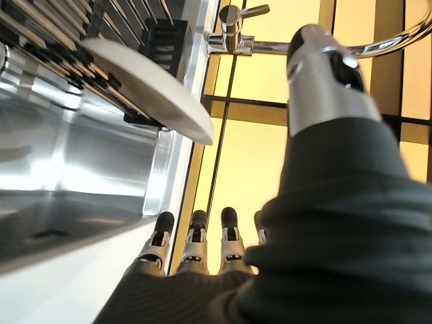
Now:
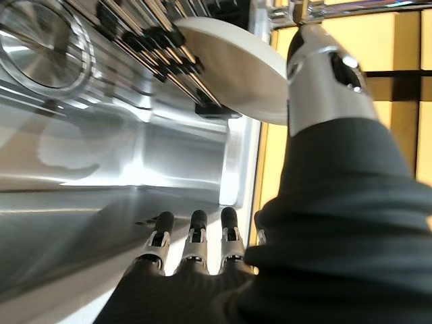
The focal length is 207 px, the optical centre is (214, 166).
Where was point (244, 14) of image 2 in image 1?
[180, 36]
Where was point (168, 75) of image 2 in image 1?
[83, 85]
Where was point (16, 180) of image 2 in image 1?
out of view
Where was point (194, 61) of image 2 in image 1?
[106, 78]
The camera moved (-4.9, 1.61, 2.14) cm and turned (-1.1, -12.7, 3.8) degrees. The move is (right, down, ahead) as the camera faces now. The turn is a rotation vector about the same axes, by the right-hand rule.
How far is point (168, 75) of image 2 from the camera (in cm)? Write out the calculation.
Match in image 1: (83, 85)
Lens distortion: small
Corrected for the turn = (83, 85) rotated by (1.1, 12.7, -3.8) degrees = (135, 96)
Parallax in x = 135 - 168 = -33 px
Pixels from centre = 135 - 214 = -79 px
Depth = (focal length · move right - pixels from centre · move ahead) / parallax = (207 · (-4.9) - (-79) · 2.14) / (-33) = (-1014.3 - (-169.06)) / (-33) = -845.24 / (-33) = 25.6 cm
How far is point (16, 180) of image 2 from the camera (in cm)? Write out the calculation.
Match in image 1: out of view, so can't triangulate
Estimated depth ≈ 26.9 cm
